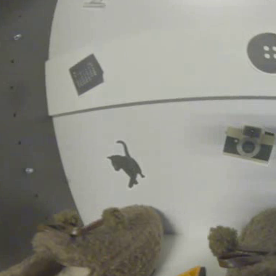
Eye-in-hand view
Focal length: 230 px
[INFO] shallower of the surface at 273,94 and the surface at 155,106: the surface at 273,94
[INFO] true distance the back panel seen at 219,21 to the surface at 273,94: 86 mm
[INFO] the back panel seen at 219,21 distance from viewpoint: 165 mm
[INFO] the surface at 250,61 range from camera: 162 mm
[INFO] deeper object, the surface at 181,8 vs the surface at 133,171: the surface at 133,171
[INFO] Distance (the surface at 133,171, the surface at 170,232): 87 mm
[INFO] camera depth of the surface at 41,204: 232 mm
